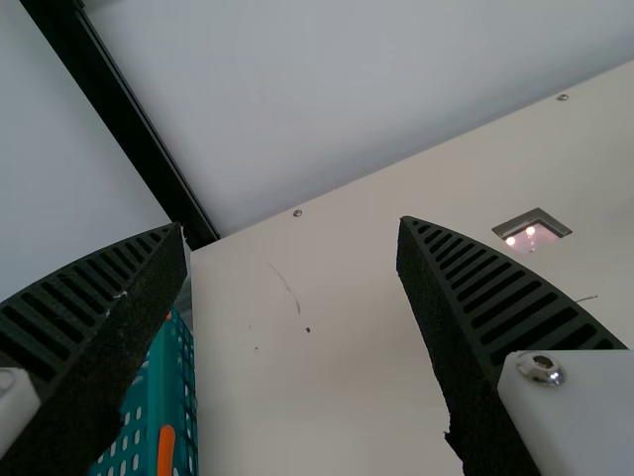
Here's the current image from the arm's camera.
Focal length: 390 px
Camera-to-surface at column 86, row 294 range? Use meters. Use a full sentence.
Answer: In this image, the depth of the surface at column 86, row 294 is roughly 0.093 m.
Camera-to-surface at column 203, row 378 range? Use meters. Use a full sentence.
Answer: In this image, the depth of the surface at column 203, row 378 is roughly 0.422 m.
Camera-to-surface at column 405, row 79 range? Use meters. Use a full sentence.
Answer: In this image, the depth of the surface at column 405, row 79 is roughly 0.608 m.
Camera-to-surface at column 40, row 402 range? Use meters. Use a full sentence.
Answer: In this image, the depth of the surface at column 40, row 402 is roughly 0.067 m.
Camera-to-surface at column 53, row 284 range? Use meters. Use a full sentence.
Answer: In this image, the depth of the surface at column 53, row 284 is roughly 0.092 m.
Camera-to-surface at column 483, row 330 range? Use meters. Use a full sentence.
Answer: In this image, the depth of the surface at column 483, row 330 is roughly 0.082 m.
How far is the surface at column 158, row 142 from where the picture was taken? Use meters. Use a full sentence.
Answer: The surface at column 158, row 142 sits 0.533 m from the camera.
Now find how far the surface at column 53, row 284 is from the surface at column 203, row 378. Use meters. Use a full sentence.
Answer: Measured point to point, the surface at column 203, row 378 and the surface at column 53, row 284 are 0.367 m apart.
